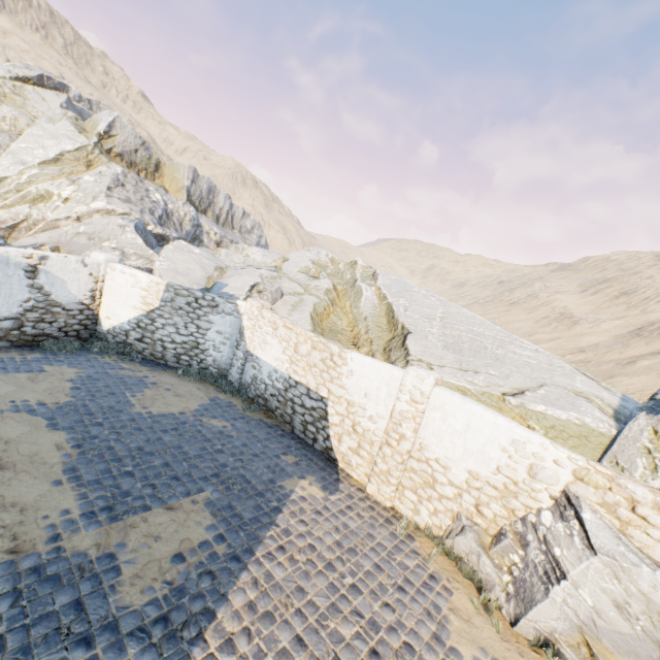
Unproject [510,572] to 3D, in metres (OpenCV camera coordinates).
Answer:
(3.21, 4.30, 5.85)

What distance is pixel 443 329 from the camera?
41.0 feet

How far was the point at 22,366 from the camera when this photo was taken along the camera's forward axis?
9.14m

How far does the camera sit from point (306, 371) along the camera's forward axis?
31.9ft

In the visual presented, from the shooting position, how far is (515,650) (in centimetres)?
511

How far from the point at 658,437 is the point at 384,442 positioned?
559 centimetres

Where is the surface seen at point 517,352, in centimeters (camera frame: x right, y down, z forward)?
(626, 74, 1103)

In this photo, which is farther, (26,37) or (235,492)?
(26,37)

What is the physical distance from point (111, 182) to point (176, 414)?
730 inches

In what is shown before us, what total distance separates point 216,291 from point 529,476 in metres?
11.7

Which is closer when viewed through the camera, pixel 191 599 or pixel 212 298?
pixel 191 599

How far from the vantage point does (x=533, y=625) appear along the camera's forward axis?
532 cm

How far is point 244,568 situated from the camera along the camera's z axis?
5164 mm

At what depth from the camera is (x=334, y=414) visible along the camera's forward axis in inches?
353

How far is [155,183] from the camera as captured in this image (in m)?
28.8

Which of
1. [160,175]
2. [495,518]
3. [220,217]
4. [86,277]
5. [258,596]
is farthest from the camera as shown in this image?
[220,217]

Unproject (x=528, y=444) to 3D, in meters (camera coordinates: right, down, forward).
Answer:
(3.67, 2.12, 6.10)

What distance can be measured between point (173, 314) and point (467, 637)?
1158 centimetres

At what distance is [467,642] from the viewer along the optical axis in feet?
16.4

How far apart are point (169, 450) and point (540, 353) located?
447 inches

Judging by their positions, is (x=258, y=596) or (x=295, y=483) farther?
(x=295, y=483)

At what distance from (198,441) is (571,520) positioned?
7.66 metres

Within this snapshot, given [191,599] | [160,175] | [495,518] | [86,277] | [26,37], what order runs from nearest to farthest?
1. [191,599]
2. [495,518]
3. [86,277]
4. [160,175]
5. [26,37]
